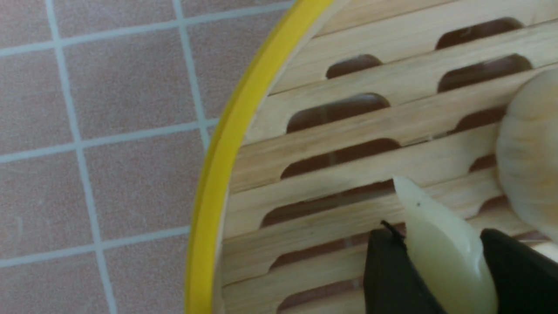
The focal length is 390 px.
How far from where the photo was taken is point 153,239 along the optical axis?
0.147m

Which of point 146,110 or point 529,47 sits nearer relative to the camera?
point 529,47

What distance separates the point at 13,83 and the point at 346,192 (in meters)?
0.127

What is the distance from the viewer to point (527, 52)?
0.415 ft

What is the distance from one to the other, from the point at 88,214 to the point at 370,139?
105mm

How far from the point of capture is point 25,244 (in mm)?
145

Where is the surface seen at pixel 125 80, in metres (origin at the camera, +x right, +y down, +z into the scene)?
(-0.058, -0.030, 0.146)

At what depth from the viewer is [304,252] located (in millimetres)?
126

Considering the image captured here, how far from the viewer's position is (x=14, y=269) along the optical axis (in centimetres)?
14.5

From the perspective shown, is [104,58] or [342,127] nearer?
[342,127]

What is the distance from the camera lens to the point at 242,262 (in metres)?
0.124

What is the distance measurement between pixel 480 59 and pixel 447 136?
27 mm

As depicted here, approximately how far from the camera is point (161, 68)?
0.147 metres

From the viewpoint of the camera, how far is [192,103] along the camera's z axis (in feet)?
0.484

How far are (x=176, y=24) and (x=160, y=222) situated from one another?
0.074 m

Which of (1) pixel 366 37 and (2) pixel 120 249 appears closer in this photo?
(1) pixel 366 37

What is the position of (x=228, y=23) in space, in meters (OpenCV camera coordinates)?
(-0.020, -0.052, 0.147)

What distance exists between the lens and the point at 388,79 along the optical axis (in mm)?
124

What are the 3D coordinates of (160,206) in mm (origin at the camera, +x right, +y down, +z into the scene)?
(-45, 16, 147)

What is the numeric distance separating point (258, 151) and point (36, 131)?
0.086m

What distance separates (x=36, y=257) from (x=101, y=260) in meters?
0.024
